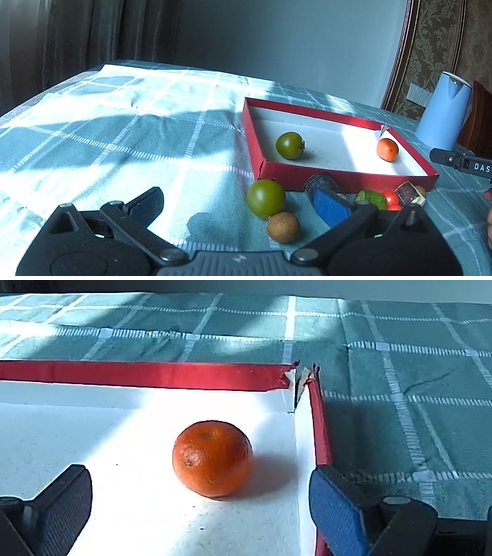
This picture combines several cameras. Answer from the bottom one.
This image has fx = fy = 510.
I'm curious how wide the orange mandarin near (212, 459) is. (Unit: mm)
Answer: 42 mm
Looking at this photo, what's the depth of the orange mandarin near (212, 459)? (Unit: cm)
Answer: 25.9 cm
